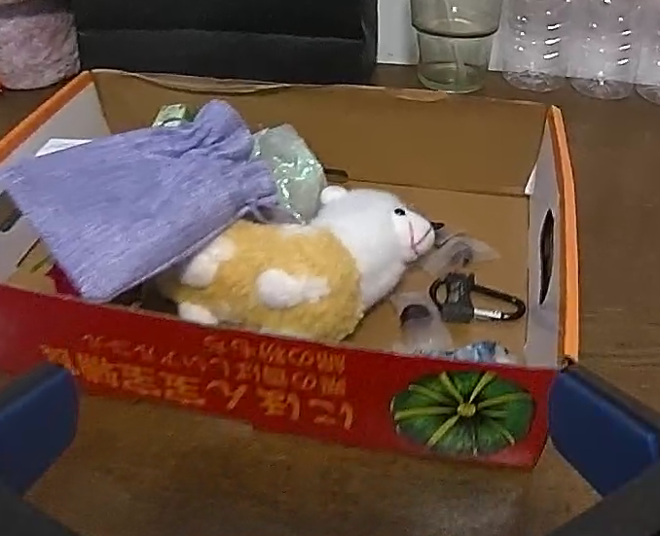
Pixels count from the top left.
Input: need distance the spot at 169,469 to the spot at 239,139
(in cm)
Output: 18.4 centimeters.
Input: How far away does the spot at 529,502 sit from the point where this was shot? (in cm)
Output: 29.9 centimeters.
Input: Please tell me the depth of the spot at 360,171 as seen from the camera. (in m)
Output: 0.496 meters.
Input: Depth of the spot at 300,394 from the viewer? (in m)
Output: 0.306 meters.
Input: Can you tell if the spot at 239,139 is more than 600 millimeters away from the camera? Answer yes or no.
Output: No.
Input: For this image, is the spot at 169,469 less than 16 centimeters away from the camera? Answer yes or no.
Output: No.
